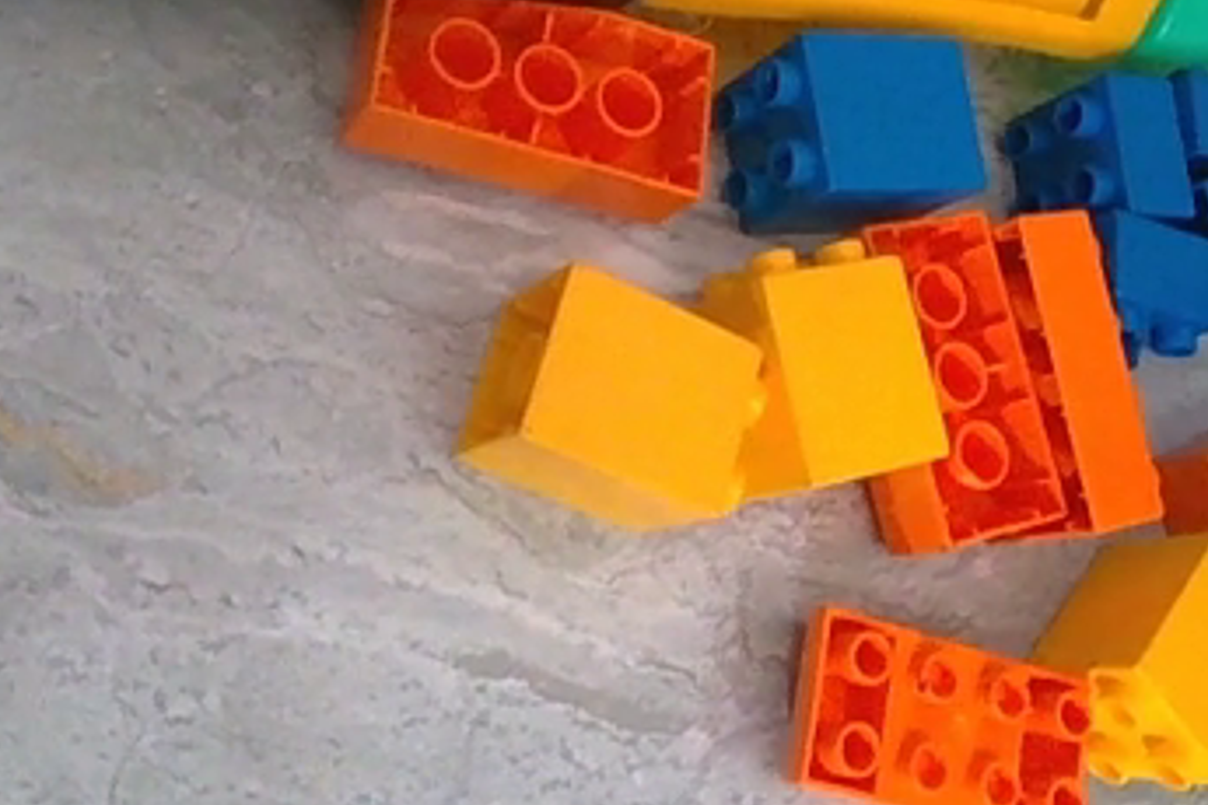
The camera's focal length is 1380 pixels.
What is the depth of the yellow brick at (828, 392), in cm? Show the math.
Real size: about 4.1 cm
Edge pixels: (797, 257), (849, 482)
Size in pixels = sqrt((849 - 797)^2 + (482 - 257)^2) = 231 px
Depth = focal length * real size / size in pixels = 1380 * 4.1 / 231 = 24.5 cm
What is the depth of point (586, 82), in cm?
25.9
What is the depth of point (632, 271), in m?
0.268
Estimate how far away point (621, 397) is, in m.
0.225
